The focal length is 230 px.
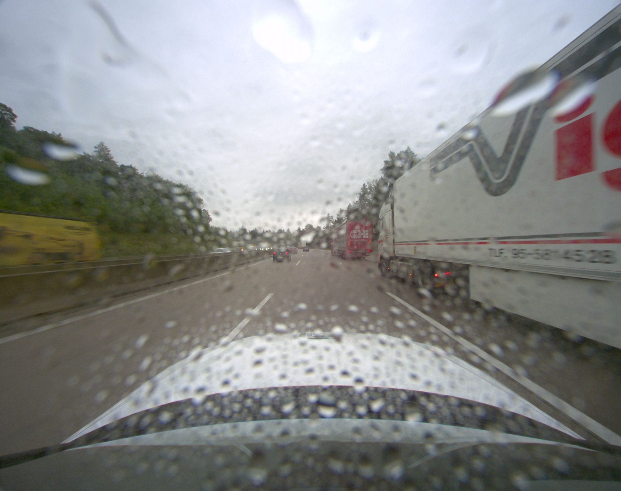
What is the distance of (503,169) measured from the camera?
3.97 meters

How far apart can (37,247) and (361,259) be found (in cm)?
2386

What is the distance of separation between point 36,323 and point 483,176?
9.86 meters

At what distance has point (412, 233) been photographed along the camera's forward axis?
25.0ft

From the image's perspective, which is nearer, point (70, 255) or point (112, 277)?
point (112, 277)

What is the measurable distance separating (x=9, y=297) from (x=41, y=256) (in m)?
15.4

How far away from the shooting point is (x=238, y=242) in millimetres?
71653

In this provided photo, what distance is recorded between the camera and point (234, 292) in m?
8.05

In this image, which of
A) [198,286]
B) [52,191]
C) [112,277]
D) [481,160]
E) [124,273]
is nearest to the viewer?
[481,160]

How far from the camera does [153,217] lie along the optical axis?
5202 cm

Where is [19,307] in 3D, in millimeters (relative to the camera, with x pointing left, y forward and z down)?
(6587, 5184, 1391)

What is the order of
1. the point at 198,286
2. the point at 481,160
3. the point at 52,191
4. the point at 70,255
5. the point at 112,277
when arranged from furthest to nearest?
the point at 52,191
the point at 70,255
the point at 198,286
the point at 112,277
the point at 481,160

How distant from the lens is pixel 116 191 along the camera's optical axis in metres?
69.4

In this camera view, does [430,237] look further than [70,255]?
No

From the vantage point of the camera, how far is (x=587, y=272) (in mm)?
2765

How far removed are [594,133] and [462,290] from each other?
2.97 m

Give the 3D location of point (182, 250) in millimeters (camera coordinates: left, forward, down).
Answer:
(31002, 54291, 1510)

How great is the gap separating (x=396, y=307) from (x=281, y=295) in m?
3.42

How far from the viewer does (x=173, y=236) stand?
59.8 meters

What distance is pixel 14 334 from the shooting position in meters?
4.36

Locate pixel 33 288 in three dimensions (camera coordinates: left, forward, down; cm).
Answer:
(665, 548, 103)

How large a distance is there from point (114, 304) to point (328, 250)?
57.3 ft

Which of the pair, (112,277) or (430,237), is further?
(112,277)
